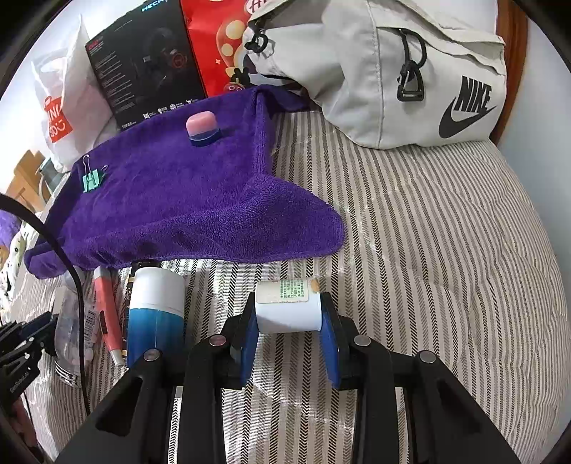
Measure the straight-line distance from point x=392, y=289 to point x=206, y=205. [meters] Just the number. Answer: 0.152
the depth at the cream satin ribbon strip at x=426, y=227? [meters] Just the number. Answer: not visible
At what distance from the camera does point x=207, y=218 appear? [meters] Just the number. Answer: 0.117
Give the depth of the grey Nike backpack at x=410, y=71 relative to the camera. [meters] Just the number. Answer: 0.116
